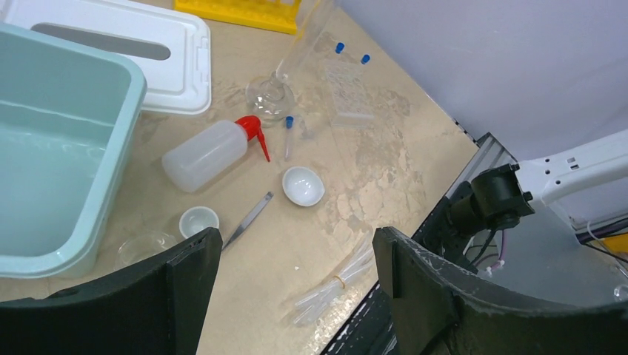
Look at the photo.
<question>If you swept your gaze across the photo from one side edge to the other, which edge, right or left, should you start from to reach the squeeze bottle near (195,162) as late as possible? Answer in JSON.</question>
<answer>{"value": "right"}</answer>
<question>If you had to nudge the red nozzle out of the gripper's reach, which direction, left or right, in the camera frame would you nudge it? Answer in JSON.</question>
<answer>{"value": "left"}</answer>
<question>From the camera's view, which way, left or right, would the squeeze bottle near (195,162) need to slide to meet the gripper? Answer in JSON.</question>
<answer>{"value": "right"}</answer>
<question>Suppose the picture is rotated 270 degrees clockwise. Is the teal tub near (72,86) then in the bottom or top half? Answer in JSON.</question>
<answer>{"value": "bottom"}</answer>
